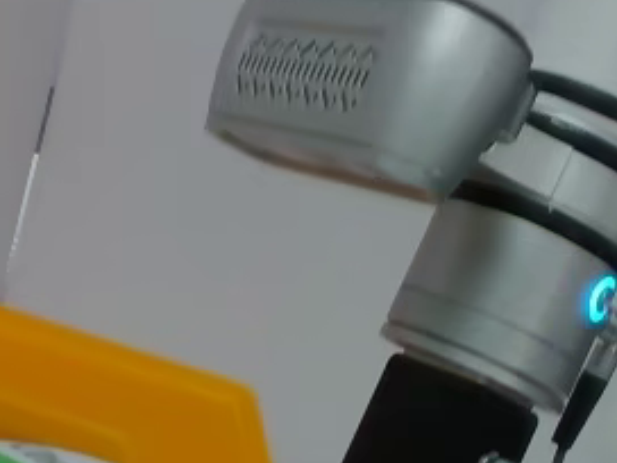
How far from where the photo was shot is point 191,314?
892mm

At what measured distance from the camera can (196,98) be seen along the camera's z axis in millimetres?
887

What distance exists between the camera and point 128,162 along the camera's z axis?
0.899 meters

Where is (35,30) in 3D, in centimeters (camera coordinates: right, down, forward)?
(-16.7, -12.2, 86.8)

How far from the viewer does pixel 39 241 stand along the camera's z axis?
91.6 centimetres

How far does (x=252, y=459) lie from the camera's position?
0.558 m

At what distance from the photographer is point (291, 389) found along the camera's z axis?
2.879ft

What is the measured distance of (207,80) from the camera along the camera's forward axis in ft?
2.903

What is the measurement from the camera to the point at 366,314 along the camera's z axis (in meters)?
0.865

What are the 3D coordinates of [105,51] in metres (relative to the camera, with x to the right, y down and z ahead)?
(-0.129, -0.114, 0.899)

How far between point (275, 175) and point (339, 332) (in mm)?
107

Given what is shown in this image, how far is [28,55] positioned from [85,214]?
0.107 meters

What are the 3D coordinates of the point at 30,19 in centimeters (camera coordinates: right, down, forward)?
(-16.8, -12.7, 85.8)

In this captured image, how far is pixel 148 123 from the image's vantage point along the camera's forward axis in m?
0.895
